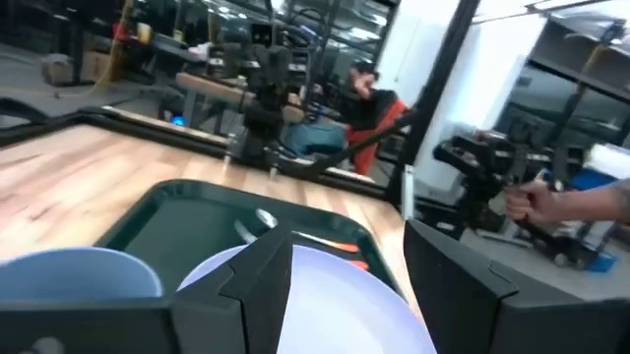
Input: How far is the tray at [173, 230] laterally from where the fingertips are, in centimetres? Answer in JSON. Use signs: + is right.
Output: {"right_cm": -20}
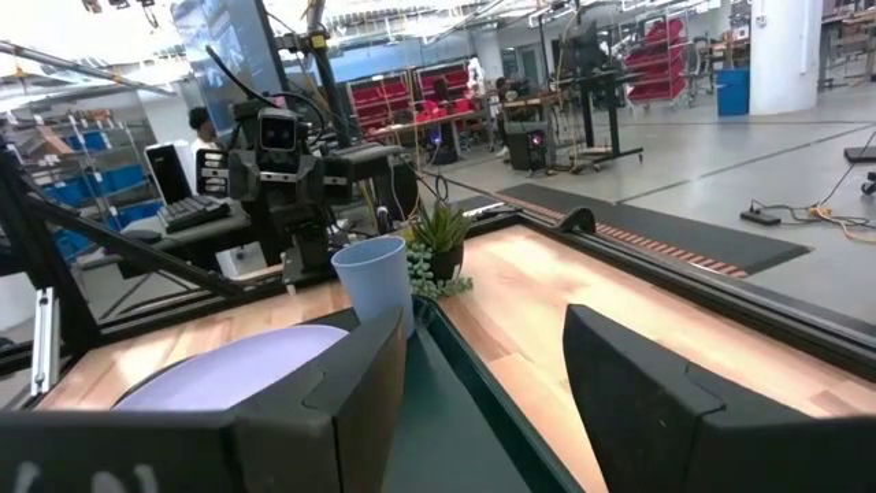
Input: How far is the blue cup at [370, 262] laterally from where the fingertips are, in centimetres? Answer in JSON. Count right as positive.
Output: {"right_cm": -8}
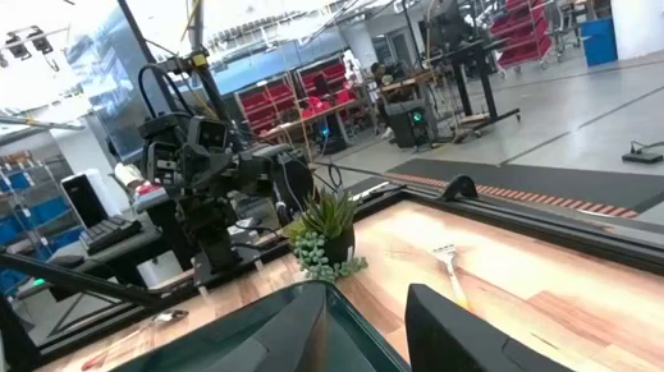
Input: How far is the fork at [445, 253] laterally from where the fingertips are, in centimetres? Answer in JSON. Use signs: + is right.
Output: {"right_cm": 13}
